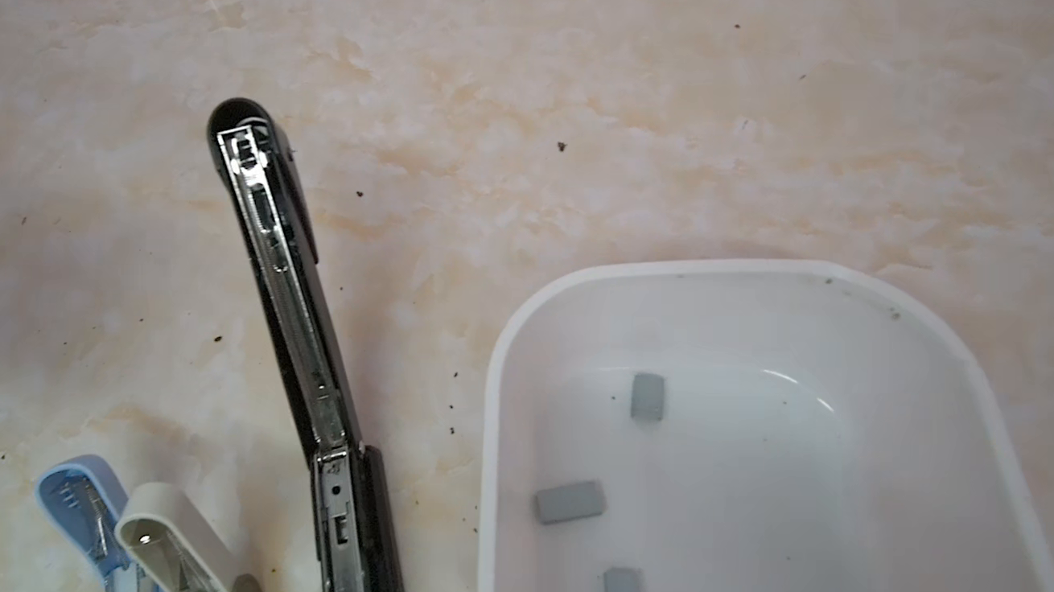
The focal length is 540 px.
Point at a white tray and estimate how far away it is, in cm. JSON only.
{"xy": [822, 521], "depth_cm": 22.1}
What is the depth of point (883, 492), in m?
0.212
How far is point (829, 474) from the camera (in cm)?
22.6
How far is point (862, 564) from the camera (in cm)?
21.2
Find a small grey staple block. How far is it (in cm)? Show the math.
Position in the image: (576, 501)
Opposite edges: (536, 508), (602, 496)
Size in pixels = √((602 - 536)² + (508 - 496)²) = 67 px
Real size ≈ 2.9 cm
Distance from the camera = focal length × real size / size in pixels = 540 × 2.9 / 67 = 23.4 cm
